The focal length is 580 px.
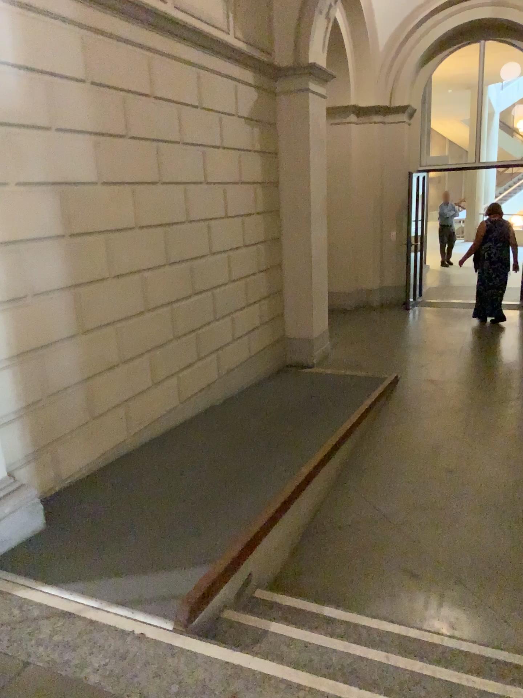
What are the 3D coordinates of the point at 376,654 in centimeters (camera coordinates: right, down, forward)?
(42, 114, 215)

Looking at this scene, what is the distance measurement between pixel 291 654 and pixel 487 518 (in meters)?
1.82

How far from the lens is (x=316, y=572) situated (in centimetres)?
301

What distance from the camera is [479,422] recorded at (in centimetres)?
476

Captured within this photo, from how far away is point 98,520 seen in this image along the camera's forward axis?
2943mm

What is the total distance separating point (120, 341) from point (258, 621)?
6.72ft

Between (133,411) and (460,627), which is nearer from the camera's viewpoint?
(460,627)

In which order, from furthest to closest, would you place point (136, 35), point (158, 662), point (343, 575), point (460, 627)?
point (136, 35) > point (343, 575) > point (460, 627) > point (158, 662)

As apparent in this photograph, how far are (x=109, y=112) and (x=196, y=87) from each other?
117 centimetres

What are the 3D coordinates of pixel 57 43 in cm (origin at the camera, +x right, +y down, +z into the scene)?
(-110, -162, 311)

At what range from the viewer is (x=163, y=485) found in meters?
3.37

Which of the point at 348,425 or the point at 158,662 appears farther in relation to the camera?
the point at 348,425

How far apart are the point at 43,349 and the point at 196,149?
2166 millimetres

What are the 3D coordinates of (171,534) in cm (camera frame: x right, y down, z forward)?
(-44, 90, 280)

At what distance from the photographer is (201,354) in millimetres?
4766

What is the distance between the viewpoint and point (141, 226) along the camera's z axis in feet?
12.8

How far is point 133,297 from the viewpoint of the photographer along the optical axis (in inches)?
152

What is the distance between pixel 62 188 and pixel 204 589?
87.2 inches

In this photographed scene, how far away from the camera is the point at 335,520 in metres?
3.49

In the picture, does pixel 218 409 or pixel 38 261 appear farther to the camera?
pixel 218 409

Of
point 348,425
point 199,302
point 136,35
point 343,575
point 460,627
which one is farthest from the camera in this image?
point 199,302

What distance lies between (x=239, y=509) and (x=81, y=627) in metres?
1.07

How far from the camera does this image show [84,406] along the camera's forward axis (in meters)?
3.49
